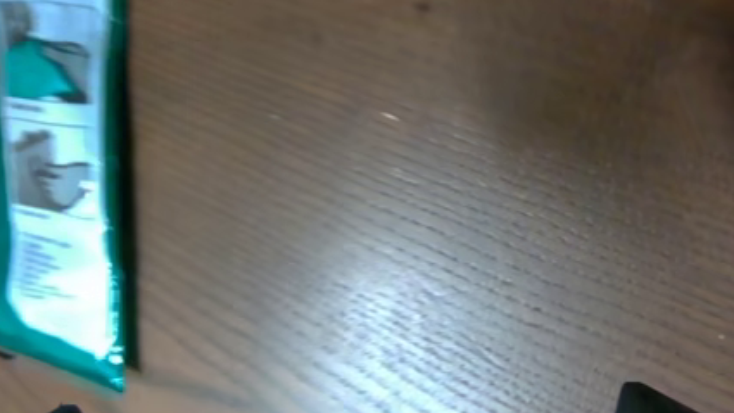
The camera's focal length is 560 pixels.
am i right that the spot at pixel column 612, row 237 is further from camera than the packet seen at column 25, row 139 Nope
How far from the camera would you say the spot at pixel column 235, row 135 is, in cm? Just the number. 21.4
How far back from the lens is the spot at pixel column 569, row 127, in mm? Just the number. 170
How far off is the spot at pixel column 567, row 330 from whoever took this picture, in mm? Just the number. 178
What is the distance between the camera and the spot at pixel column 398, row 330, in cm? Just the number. 19.9
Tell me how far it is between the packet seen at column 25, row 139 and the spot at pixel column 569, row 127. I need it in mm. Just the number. 216
